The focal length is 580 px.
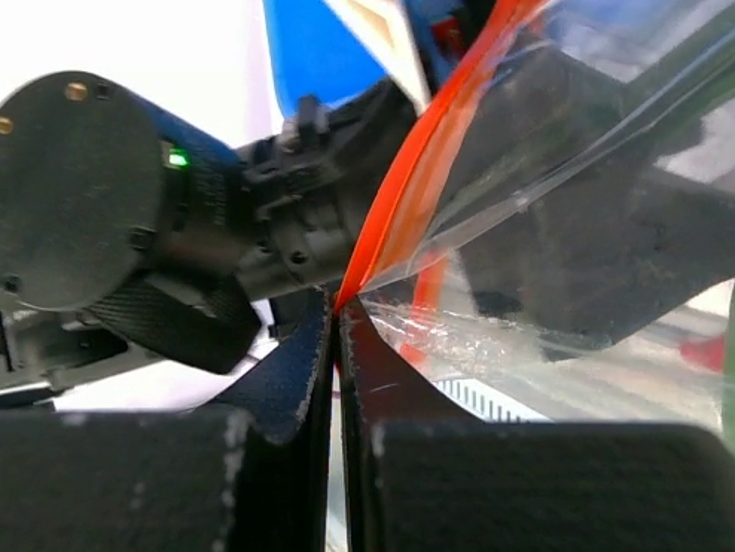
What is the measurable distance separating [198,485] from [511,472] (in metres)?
0.02

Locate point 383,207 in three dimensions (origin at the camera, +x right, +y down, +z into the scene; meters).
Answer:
(0.004, -0.022, 0.171)

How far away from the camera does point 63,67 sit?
716mm

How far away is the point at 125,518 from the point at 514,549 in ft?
0.08

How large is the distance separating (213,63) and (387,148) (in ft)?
2.27

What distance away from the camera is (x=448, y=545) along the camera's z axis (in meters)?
0.04

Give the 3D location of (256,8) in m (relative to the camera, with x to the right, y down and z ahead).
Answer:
(-0.163, -0.397, 0.826)

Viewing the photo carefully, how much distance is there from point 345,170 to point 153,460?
0.18 m

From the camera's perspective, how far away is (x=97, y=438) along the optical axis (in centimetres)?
3.9

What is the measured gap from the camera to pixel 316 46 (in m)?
0.47

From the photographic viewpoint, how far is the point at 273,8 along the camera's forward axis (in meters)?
0.45

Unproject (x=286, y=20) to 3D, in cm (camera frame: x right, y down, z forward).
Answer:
(-6.6, -21.0, 45.7)

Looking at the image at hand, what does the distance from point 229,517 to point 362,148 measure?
18.7cm

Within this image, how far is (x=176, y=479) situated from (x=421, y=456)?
1.6 cm

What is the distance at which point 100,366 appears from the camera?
8.65 inches

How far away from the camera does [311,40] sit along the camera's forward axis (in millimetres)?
468

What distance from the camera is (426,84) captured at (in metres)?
0.19

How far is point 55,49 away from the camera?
2.322 feet
